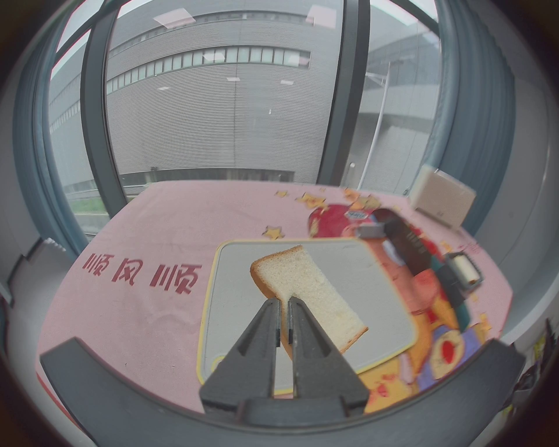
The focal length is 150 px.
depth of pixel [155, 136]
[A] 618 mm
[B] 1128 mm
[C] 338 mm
A
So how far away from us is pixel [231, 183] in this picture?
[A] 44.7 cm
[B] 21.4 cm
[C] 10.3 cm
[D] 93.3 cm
A
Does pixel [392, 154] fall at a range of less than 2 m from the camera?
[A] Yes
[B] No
A
